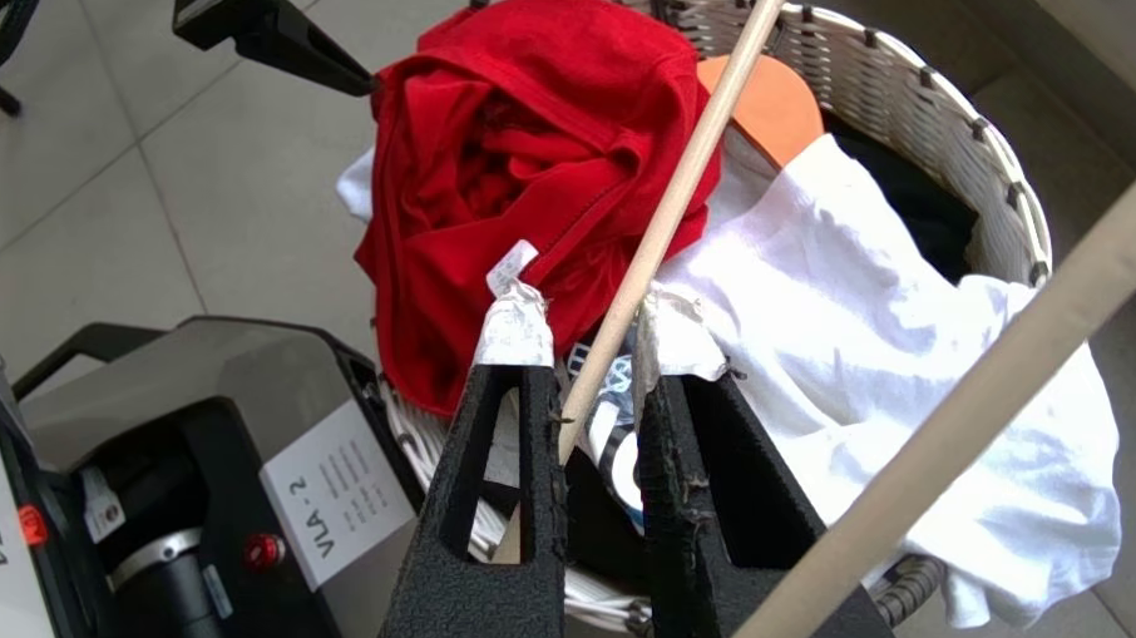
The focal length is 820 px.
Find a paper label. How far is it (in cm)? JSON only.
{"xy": [327, 476], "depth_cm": 57.8}
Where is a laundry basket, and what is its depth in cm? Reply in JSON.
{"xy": [874, 82], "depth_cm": 44.0}
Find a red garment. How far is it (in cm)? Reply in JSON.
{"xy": [539, 107], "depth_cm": 40.8}
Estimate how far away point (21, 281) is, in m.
1.114
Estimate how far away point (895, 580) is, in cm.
33.1
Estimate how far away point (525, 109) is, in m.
0.411
